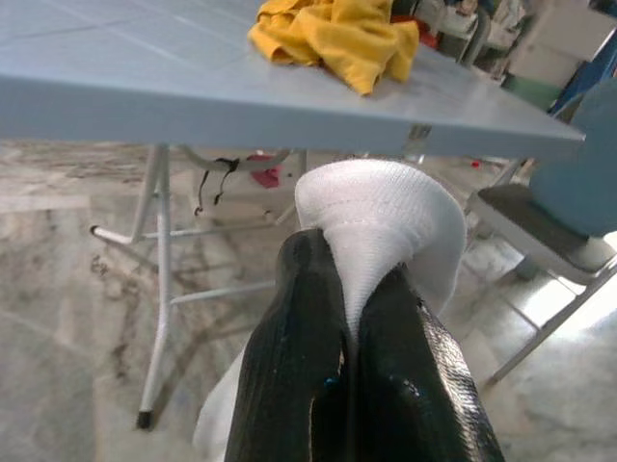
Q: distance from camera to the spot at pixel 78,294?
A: The distance between the lens and the spot at pixel 78,294 is 969 mm.
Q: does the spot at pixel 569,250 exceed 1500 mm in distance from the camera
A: No
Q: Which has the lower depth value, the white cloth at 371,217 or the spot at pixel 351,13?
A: From the camera's viewpoint, the closer of the white cloth at 371,217 and the spot at pixel 351,13 is the white cloth at 371,217.
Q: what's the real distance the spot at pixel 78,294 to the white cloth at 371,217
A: From the spot at pixel 78,294 to the white cloth at 371,217 it is 1081 mm.
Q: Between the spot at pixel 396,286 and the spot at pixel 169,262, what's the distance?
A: The estimated distance from the spot at pixel 169,262 to the spot at pixel 396,286 is 816 mm.
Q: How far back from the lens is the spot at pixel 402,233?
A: The camera is separated from the spot at pixel 402,233 by 75 mm.
